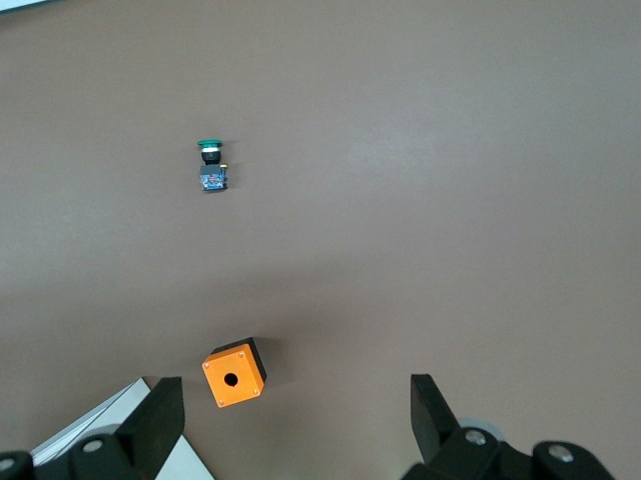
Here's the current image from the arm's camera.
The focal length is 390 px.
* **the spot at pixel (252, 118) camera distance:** 624 mm.
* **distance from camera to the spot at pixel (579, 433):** 653 mm.
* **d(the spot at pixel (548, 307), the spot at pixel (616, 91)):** 351 mm.
